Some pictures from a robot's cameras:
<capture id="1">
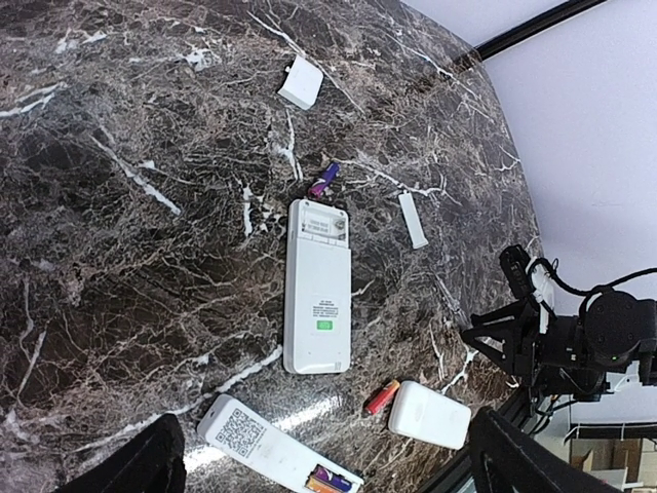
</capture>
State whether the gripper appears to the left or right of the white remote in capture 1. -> right
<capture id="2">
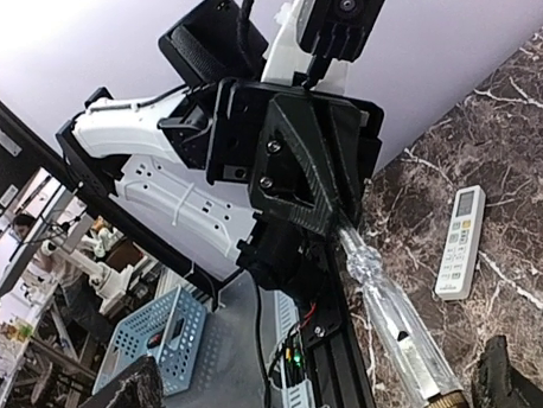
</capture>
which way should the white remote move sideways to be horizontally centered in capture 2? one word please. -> left
